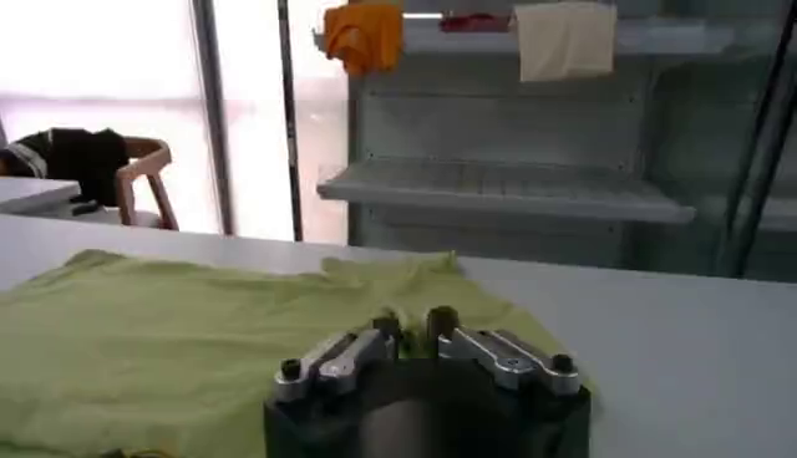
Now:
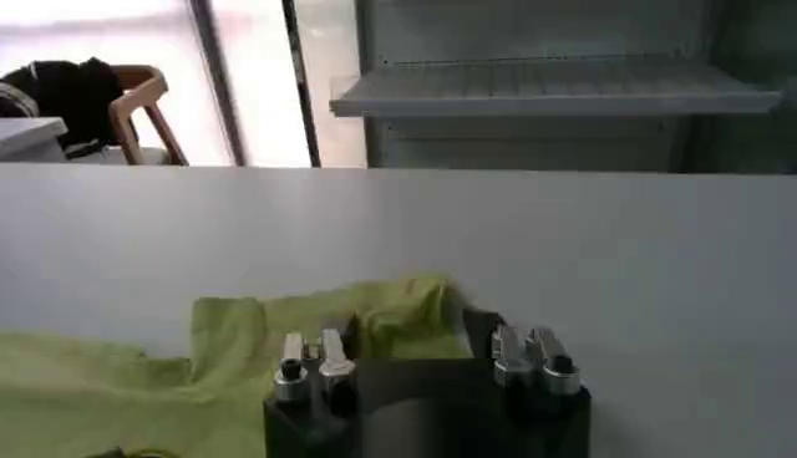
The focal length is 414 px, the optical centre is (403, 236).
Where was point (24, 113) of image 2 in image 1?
[34, 173]
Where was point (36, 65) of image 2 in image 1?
[54, 131]
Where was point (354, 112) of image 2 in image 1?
[339, 196]
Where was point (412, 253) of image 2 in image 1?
[364, 312]
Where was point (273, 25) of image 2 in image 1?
[275, 115]
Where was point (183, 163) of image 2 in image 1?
[174, 227]
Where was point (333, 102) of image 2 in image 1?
[320, 186]
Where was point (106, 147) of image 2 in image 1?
[103, 207]
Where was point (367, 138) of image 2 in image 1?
[350, 219]
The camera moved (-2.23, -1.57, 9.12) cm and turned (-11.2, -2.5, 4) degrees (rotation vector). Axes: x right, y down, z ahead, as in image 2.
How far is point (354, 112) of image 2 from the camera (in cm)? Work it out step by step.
Same point in image 1: (339, 196)
Lens distortion: small
Without the rotation = (339, 196) rotated by (11.2, 2.5, -4) degrees = (350, 116)
Parallax in x = 350 - 354 = -4 px, too small to triangulate
Depth by eye: about 95.7 cm
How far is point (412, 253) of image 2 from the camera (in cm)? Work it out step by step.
Same point in image 1: (364, 312)
Lens distortion: small
Without the rotation = (364, 312) rotated by (11.2, 2.5, -4) degrees = (385, 232)
Parallax in x = 385 - 412 = -27 px
Pixels from centre = 385 - 403 = -18 px
Depth = (focal length * move right - pixels from centre * move ahead) / parallax = (414 * (-2.23) - (-18) * 9.12) / (-27) = (-923.22 - (-164.16)) / (-27) = -759.06 / (-27) = 28.1 cm
